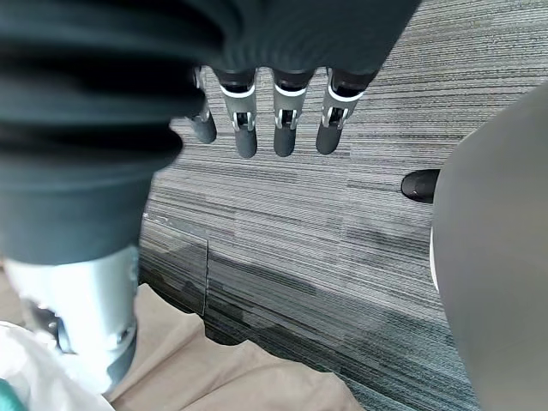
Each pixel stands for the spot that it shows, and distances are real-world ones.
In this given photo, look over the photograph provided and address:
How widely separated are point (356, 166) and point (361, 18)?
22.20 inches

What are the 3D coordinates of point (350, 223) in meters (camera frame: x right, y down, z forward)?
(0.181, 0.043, 0.620)

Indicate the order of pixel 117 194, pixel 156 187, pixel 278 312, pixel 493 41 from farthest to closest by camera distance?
pixel 156 187
pixel 278 312
pixel 493 41
pixel 117 194

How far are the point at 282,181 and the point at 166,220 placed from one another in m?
0.544

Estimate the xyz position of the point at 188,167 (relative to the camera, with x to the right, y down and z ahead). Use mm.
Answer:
(-301, -132, 908)

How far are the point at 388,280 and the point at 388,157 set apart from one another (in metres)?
0.272

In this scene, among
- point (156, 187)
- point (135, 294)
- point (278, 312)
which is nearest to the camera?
point (135, 294)

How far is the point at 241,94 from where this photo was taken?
120 mm

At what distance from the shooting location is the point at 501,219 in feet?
0.373

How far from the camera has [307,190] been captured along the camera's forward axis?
670 mm

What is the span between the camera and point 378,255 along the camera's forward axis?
59.3 cm

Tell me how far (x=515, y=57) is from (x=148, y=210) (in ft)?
3.746

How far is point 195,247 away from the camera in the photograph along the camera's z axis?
926 millimetres

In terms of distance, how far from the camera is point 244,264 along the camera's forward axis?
31.86 inches

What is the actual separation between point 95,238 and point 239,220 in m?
0.745

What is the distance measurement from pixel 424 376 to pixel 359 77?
0.697 metres

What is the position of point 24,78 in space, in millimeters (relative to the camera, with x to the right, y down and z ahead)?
(-40, -20, 40)

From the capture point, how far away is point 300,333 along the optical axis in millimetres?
724

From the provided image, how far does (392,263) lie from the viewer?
1.900ft

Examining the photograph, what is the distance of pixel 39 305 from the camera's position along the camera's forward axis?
0.069m

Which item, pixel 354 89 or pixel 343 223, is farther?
pixel 343 223

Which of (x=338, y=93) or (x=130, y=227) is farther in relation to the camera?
(x=338, y=93)

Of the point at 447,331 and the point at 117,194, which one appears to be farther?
the point at 447,331
